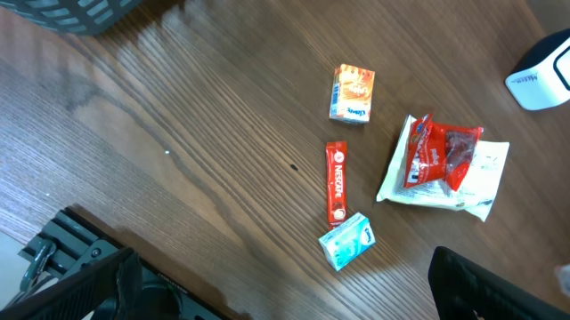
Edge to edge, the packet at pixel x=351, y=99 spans 5.4 cm.
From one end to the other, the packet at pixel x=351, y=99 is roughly 7.8 cm.
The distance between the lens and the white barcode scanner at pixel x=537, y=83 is 47.7 cm.
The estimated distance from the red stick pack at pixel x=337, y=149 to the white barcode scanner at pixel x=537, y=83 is 37.1 cm.
